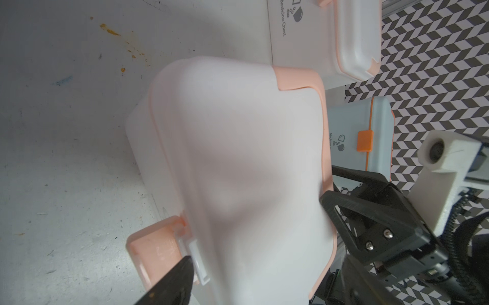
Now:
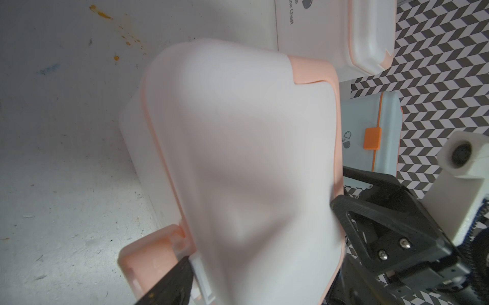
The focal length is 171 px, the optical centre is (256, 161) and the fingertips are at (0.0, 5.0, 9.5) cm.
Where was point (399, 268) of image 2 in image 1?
[385, 258]
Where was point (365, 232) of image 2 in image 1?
[355, 228]
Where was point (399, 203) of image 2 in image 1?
[386, 199]
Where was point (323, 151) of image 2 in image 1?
[311, 149]
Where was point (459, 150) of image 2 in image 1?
[434, 147]
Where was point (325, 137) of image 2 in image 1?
[312, 137]
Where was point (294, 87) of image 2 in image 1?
[279, 93]
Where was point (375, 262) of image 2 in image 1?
[362, 253]
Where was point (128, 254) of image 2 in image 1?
[135, 238]
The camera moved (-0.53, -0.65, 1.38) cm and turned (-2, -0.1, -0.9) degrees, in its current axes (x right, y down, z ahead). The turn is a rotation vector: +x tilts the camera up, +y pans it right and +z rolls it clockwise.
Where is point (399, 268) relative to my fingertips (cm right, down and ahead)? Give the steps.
In image 1: (385, 258)
Lens distortion: small, but non-square pixels can throw off triangulation
Depth by eye: about 14.4 cm
Right of the camera: about 12.0 cm
Down from the camera: about 8.5 cm
Offset = (right, down, depth) - fingertips = (12.0, 8.5, 14.4) - (0.0, 5.0, 9.5) = (12.0, 3.5, 4.9) cm
Would closing now pinch that exact spot? no
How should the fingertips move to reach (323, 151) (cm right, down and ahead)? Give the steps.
In image 1: (311, 149)
Lens distortion: small, but non-square pixels can throw off triangulation
Depth by eye: about 14.1 cm
Right of the camera = (x - centre x) * depth / focal length = (323 - 256) * 14.1 / 171 = 5.5 cm
Down from the camera = (y - centre y) * depth / focal length = (151 - 161) * 14.1 / 171 = -0.8 cm
Offset = (right, down, depth) - fingertips = (5.5, -0.8, 14.1) - (0.0, 5.0, 9.5) = (5.5, -5.8, 4.6) cm
Would closing now pinch that exact spot? no
